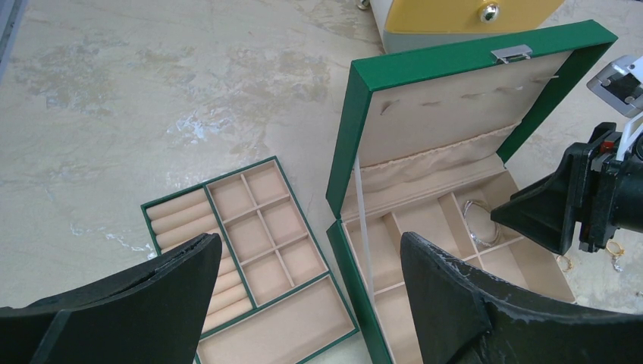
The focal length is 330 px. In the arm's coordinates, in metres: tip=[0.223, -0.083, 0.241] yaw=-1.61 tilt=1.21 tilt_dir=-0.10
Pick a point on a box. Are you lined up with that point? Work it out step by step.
Box: at (447, 104)
Spot straight below the gripper: (283, 283)
Gap right in the picture ≈ 0.122 m
Gap up in the picture ≈ 0.134 m
Picture right, in the arm's axes = (cos(yaw), sin(yaw)) = (cos(-1.61), sin(-1.61)) = (-0.039, -0.999)
Picture up, in the arm's axes = (-sin(yaw), cos(yaw)) = (0.999, -0.039)
Move = gap right × picture right + gap up × picture up = 0.122 × (-0.039, -0.999) + 0.134 × (0.999, -0.039) = (0.129, -0.127) m
Target = tip + move = (0.223, -0.083) + (0.129, -0.127) = (0.352, -0.210) m
Length of the move = √(0.129² + (-0.127)²) = 0.181 m
Lined up (within 0.02 m)? 0.181 ≥ 0.02, so no
